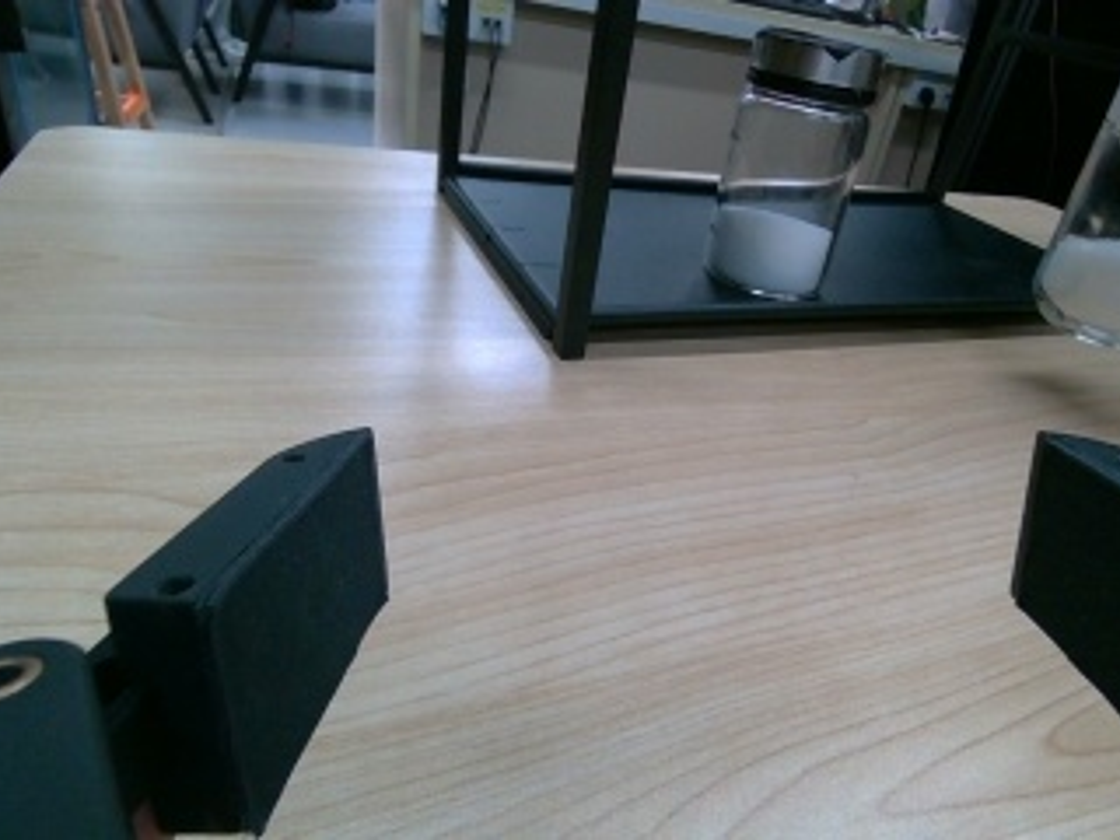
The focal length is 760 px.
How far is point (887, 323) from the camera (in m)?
0.38
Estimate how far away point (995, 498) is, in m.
0.25
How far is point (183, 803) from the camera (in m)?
0.07
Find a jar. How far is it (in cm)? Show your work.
Location: (796, 145)
Edges: (730, 151), (853, 181)
Size in pixels = sqrt((853 - 730)^2 + (181 - 151)^2) = 127 px
Physical size ≈ 5.5 cm
Depth = focal length * physical size / size in pixels = 760 * 5.5 / 127 = 32.9 cm
